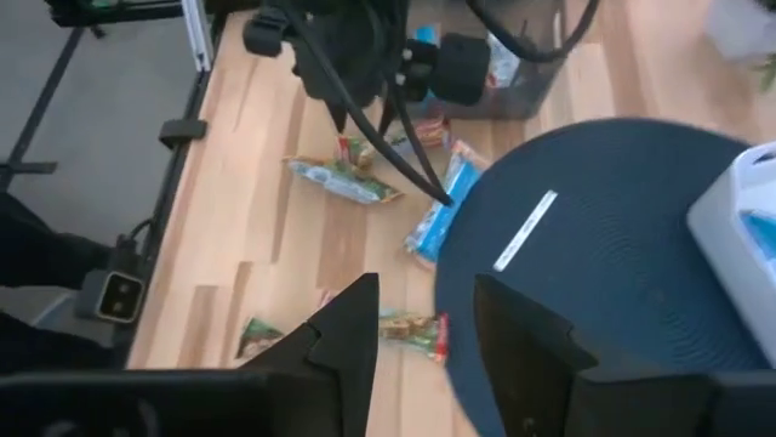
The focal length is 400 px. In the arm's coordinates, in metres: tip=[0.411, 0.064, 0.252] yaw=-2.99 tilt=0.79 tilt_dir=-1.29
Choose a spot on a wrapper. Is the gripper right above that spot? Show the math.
Wrapper: pixel (332, 174)
Going straight down, the gripper lands at: (440, 364)
Offset right in the picture ≈ -0.103 m
Offset up in the picture ≈ 0.189 m
Picture right, in the arm's axes = (cos(yaw), sin(yaw)) = (cos(-2.99), sin(-2.99)) = (-0.989, -0.151)
Picture up, in the arm's axes = (-sin(yaw), cos(yaw)) = (0.151, -0.989)
Move = offset right × picture right + offset up × picture up = -0.103 × (-0.989, -0.151) + 0.189 × (0.151, -0.989) = (0.130, -0.171) m
Goal = tip + move = (0.411, 0.064) + (0.130, -0.171) = (0.541, -0.107) m
Length of the move = √(0.130² + (-0.171)²) = 0.215 m
Lined up (within 0.02 m)? 0.215 ≥ 0.02, so no
